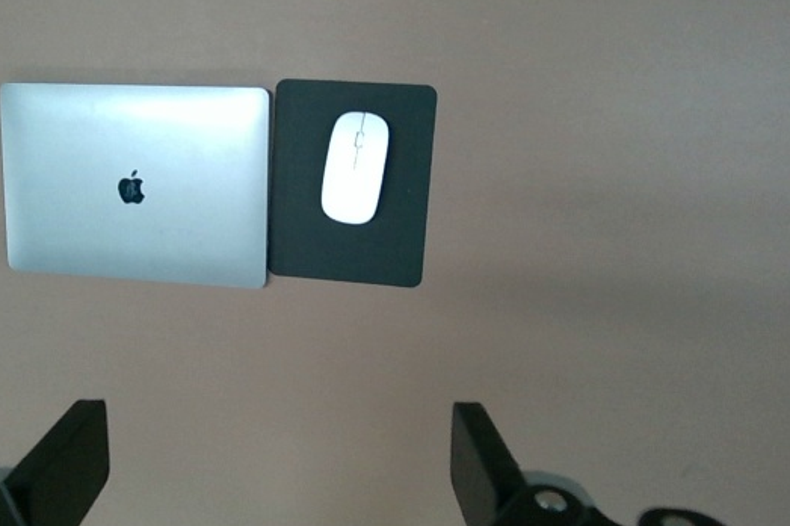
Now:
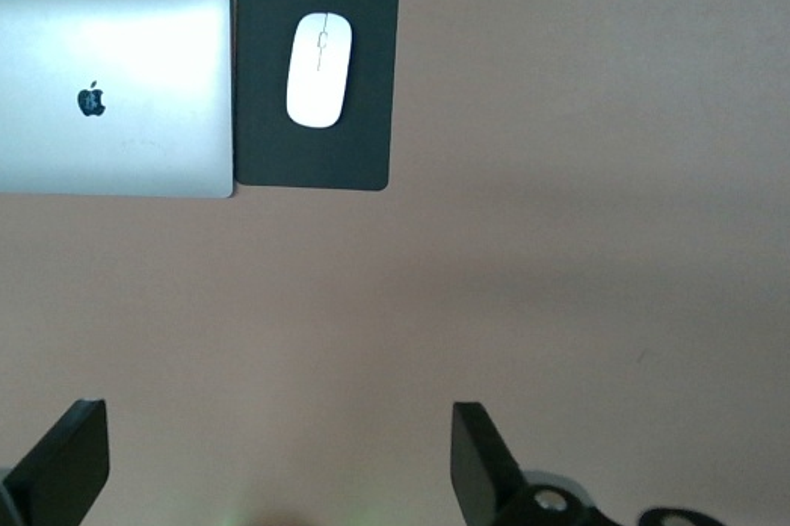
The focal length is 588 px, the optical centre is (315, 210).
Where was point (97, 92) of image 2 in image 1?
[137, 181]
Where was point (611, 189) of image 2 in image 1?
[654, 296]
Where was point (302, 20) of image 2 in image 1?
[340, 118]
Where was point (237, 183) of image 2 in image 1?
[271, 274]
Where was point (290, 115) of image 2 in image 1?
[325, 210]
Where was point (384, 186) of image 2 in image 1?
[417, 283]
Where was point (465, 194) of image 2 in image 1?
[501, 294]
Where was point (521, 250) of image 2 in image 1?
[558, 353]
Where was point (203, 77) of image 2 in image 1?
[240, 171]
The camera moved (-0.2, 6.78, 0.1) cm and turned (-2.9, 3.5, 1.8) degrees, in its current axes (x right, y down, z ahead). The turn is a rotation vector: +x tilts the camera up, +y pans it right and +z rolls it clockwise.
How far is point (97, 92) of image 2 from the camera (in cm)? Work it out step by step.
Same point in image 1: (137, 181)
Lens distortion: small
With the camera's turn undone = (137, 181) rotated by (2.9, -3.5, -1.8) degrees = (95, 156)
Parallax in y = 156 − 92 = 64 px
Pixels from centre = 156 − 210 = -54 px
Depth = (focal length × move down − pixels from centre × move ahead) / parallax = (588 × 6.78 − (-54) × 0.1) / 64 = (3986.64 − (-5.4)) / 64 = 3992.04 / 64 = 62.4 cm
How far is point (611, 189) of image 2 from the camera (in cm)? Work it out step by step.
Same point in image 1: (654, 296)
Lens distortion: small
With the camera's turn undone = (654, 296) rotated by (2.9, -3.5, -1.8) degrees = (608, 254)
Parallax in y = 254 − 189 = 65 px
Pixels from centre = 254 − 210 = 44 px
Depth = (focal length × move down − pixels from centre × move ahead) / parallax = (588 × 6.78 − 44 × 0.1) / 65 = (3986.64 − 4.4) / 65 = 3982.24 / 65 = 61.3 cm
